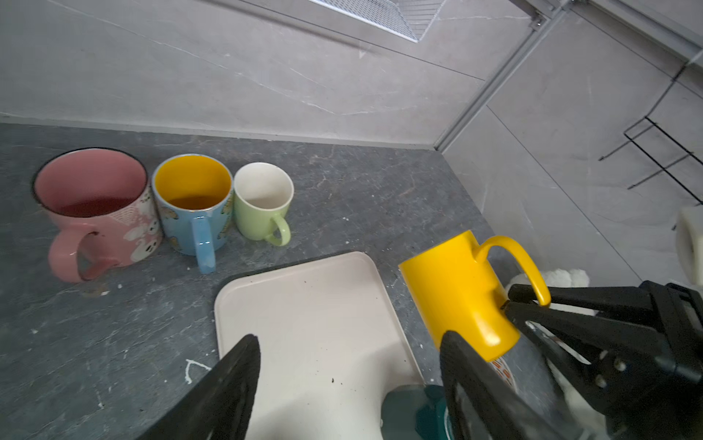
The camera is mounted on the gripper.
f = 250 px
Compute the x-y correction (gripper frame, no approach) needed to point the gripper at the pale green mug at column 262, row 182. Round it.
Go 14 centimetres left and 5 centimetres down.
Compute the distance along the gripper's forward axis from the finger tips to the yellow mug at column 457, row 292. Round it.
About 9 centimetres.
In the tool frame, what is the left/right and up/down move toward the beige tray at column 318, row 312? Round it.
Move the gripper 5 centimetres left and 22 centimetres down.
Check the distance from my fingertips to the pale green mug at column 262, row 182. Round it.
Looks like 34 centimetres.
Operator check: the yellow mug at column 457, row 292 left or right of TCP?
I'm going with right.
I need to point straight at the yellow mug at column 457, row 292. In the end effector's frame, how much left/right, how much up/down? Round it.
Shift 9 centimetres right and 7 centimetres down.
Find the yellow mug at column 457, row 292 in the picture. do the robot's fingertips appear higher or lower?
The robot's fingertips are lower in the picture.
